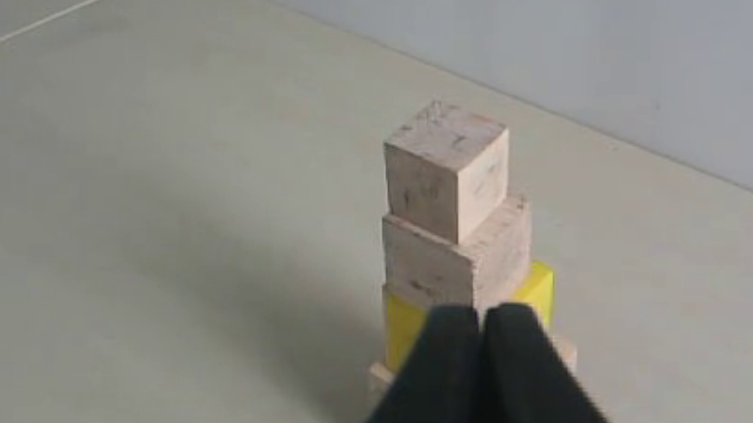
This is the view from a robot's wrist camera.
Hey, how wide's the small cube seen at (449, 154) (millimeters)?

Around 61 mm, I'd say.

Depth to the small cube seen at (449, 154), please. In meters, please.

Somewhere near 0.401 m.

